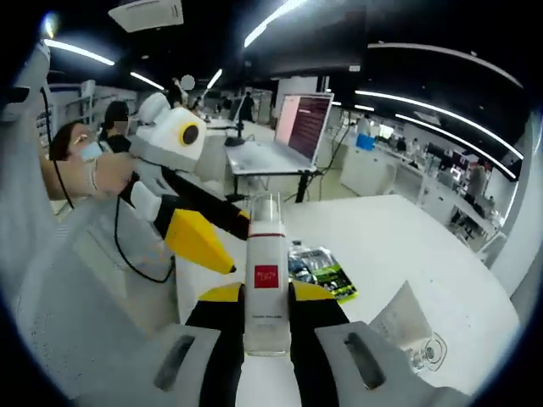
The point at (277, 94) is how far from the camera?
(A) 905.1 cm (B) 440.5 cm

B

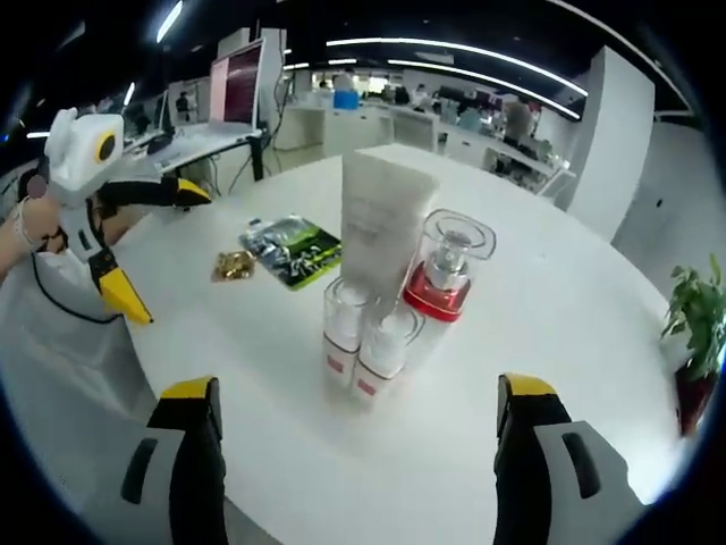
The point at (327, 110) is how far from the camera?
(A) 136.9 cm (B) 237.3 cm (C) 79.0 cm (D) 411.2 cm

B

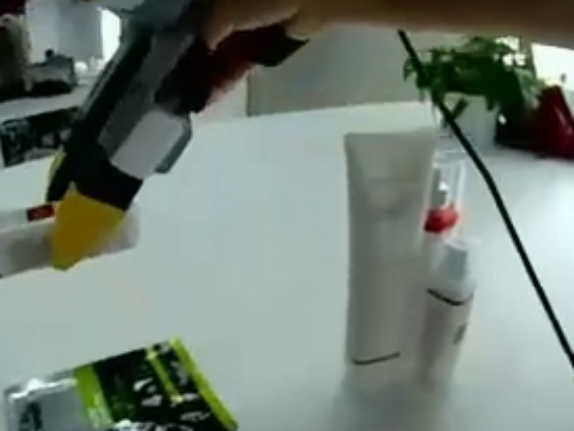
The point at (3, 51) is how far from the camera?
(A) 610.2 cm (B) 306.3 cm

B

